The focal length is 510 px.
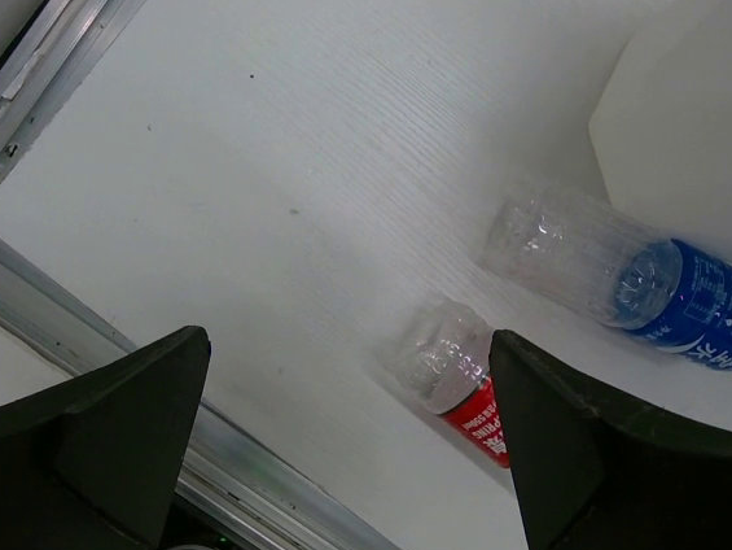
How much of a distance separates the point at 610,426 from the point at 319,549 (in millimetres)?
332

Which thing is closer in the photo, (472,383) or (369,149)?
(472,383)

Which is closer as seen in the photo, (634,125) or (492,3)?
(634,125)

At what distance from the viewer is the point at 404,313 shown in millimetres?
340

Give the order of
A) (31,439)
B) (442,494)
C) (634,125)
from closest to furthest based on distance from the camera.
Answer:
(31,439) → (634,125) → (442,494)

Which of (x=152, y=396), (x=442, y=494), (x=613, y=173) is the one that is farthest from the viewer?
(x=442, y=494)

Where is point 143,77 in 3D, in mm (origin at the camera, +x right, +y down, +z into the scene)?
(-141, -125, 322)

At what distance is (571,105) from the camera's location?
1.104ft

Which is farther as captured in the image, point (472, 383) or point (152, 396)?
point (472, 383)

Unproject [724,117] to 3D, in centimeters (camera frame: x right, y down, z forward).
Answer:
(14.7, -6.4, 20.7)

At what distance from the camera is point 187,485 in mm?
341

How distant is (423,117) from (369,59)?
0.050m

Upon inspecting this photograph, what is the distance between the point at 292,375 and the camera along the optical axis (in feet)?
1.112

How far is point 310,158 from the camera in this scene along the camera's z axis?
1.084 feet

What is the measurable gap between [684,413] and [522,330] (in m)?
0.133

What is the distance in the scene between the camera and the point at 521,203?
1.112ft

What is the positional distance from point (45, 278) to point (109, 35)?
0.544ft

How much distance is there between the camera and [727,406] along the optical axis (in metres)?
0.354

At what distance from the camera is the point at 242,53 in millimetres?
324

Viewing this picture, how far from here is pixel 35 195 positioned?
32.3 cm

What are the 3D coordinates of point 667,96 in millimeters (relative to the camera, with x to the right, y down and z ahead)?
(147, -86, 246)

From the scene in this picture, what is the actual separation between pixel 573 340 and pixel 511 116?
0.157 metres
